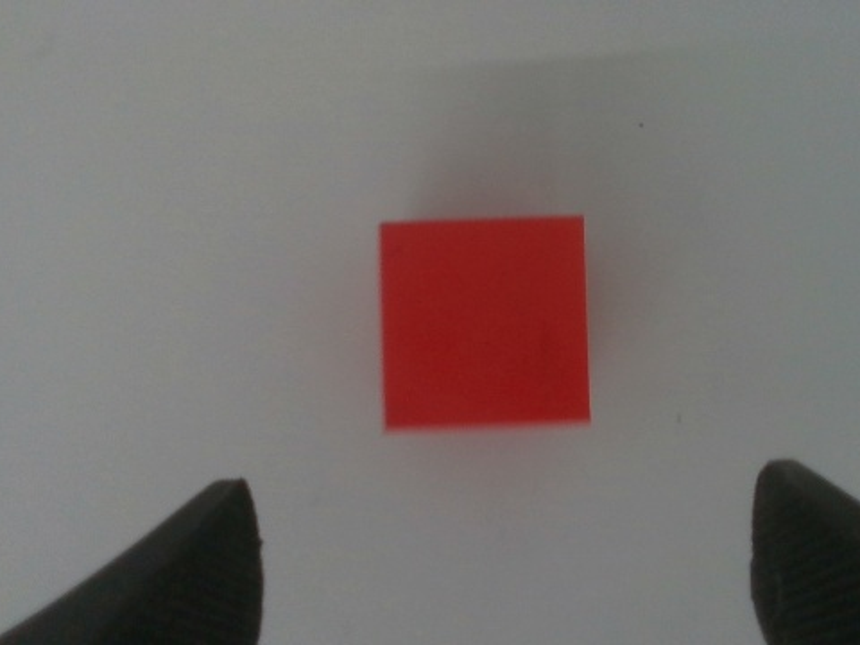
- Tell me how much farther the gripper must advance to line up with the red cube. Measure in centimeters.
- 8.0 centimetres
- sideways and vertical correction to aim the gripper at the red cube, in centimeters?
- left 0.4 centimetres, up 0.3 centimetres
